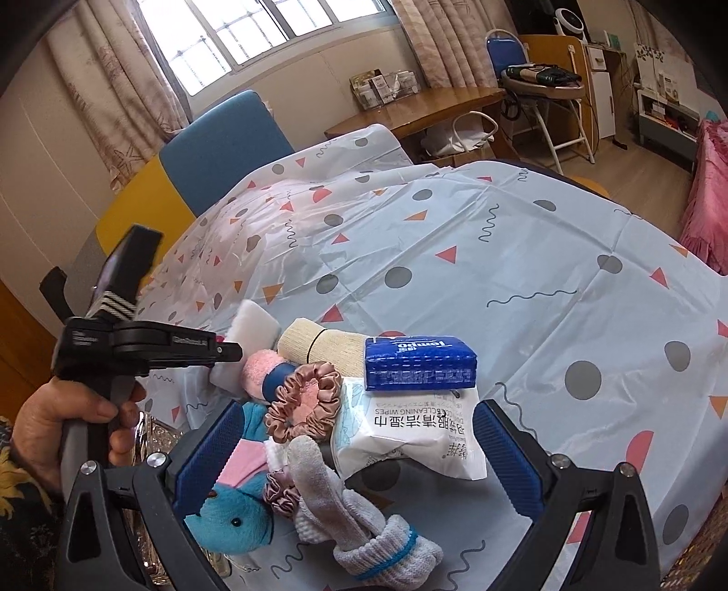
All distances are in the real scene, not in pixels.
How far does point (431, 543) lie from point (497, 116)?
3.558 feet

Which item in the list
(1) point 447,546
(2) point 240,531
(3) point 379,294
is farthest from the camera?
(3) point 379,294

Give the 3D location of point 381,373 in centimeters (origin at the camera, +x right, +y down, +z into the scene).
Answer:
(1.5, 3.5, 17.3)

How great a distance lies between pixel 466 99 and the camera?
623mm

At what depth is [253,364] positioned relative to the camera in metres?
0.269

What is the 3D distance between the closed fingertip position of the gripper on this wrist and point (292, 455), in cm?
6.4

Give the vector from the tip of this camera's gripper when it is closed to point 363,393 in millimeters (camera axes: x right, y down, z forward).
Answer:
(3, 17, 64)

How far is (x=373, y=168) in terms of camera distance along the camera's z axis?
0.594 metres

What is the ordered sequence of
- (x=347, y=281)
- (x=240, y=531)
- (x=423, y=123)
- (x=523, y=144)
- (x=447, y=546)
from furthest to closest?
1. (x=523, y=144)
2. (x=423, y=123)
3. (x=347, y=281)
4. (x=240, y=531)
5. (x=447, y=546)

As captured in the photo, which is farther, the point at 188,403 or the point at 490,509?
the point at 188,403

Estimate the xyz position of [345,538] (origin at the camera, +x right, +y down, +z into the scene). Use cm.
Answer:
(-0.7, 12.9, 12.4)

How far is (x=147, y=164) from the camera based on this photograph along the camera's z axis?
65.0 centimetres

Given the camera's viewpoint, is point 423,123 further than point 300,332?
Yes

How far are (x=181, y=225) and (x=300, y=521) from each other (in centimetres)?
93.0

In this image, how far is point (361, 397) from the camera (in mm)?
190

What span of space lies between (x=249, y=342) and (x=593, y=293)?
0.355 metres

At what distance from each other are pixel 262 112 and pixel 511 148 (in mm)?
879

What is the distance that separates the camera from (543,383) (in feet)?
0.572

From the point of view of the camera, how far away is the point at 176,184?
695 mm

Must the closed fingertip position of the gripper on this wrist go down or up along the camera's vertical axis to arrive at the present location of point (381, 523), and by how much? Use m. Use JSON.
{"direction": "down", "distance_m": 0.081}

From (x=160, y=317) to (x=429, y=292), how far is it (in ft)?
2.182

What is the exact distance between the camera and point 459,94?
0.700 meters

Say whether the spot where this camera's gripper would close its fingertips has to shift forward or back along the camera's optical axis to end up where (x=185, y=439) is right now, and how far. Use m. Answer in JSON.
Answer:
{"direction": "back", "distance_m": 0.053}

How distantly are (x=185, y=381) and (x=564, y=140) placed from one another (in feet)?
6.546

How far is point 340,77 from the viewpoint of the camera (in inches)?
34.58

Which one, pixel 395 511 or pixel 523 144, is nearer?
pixel 395 511

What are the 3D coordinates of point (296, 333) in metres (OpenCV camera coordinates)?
(-0.061, 0.017, 0.276)
